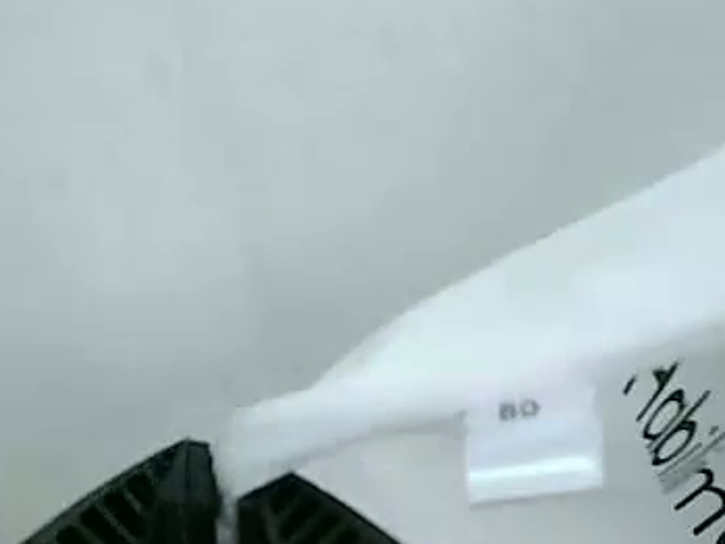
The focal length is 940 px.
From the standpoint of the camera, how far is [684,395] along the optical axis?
252 mm

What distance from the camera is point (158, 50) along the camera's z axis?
13.27 inches

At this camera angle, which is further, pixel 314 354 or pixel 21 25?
pixel 21 25

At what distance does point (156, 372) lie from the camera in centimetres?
30.8

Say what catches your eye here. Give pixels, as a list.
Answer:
- white shirt (603, 322)

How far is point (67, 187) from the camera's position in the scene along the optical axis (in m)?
0.337

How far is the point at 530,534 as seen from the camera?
261mm

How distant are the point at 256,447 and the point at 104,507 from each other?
2.3 centimetres

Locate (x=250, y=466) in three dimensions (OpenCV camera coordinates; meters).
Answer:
(-0.015, 0.026, 0.126)

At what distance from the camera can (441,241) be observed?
28.9 centimetres

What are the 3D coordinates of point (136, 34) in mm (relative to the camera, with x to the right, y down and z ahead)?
(-82, -86, 342)

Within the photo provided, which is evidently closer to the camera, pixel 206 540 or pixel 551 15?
pixel 206 540

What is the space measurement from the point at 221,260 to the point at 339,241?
0.042 meters

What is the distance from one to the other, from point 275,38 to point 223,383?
0.388 ft

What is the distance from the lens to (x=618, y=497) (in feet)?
0.842

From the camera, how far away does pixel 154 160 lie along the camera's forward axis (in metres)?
0.328

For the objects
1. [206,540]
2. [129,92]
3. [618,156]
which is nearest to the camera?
[206,540]

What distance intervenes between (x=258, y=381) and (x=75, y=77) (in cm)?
13.9
